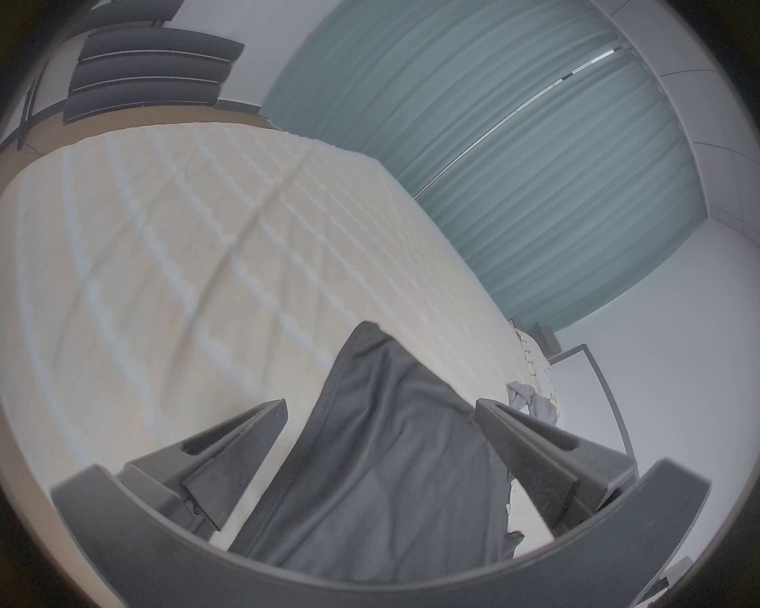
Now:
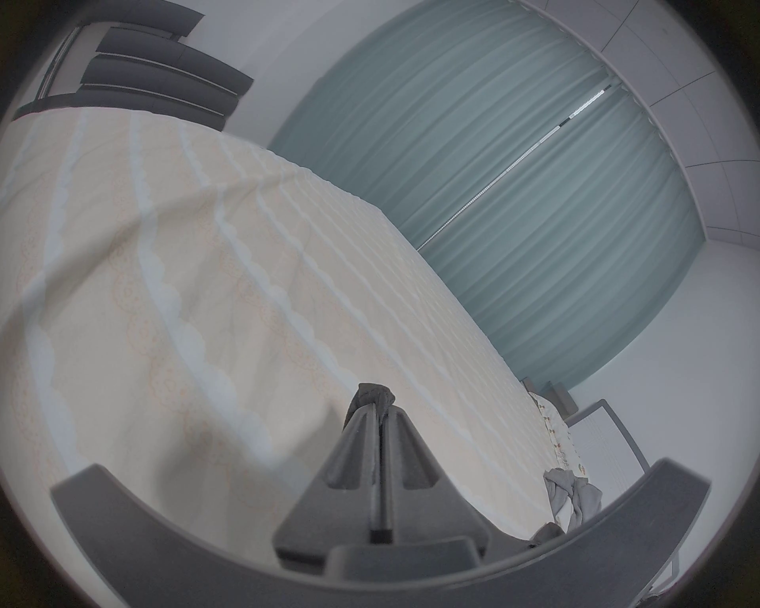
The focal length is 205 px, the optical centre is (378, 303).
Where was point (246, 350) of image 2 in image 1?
[315, 260]
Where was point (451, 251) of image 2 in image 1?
[448, 196]
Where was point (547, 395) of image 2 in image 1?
[533, 334]
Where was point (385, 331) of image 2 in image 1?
[377, 257]
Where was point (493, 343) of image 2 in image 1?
[486, 282]
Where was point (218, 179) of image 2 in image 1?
[271, 174]
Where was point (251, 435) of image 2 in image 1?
[322, 287]
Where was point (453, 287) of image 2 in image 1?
[450, 230]
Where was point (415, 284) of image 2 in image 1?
[405, 227]
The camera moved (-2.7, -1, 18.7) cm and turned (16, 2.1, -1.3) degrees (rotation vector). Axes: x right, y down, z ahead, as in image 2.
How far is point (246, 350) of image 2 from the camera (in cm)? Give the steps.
Match in image 1: (315, 260)
Lens distortion: too large to triangulate
Depth ≈ 10.2 cm
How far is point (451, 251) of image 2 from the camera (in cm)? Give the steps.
Match in image 1: (448, 196)
Lens distortion: too large to triangulate
Depth ≈ 126.6 cm
